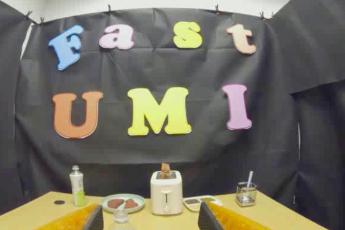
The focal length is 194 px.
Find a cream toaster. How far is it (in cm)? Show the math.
Location: (166, 191)
Edges: (150, 193), (182, 191)
Size in pixels = sqrt((182 - 150)**2 + (193 - 191)**2) = 32 px
Physical size ~ 12.1 cm
Depth = focal length * physical size / size in pixels = 194 * 12.1 / 32 = 73.4 cm
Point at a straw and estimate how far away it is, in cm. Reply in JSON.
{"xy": [250, 179], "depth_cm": 75.2}
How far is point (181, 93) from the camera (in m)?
1.068
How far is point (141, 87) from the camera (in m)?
1.075
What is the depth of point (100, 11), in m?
1.159
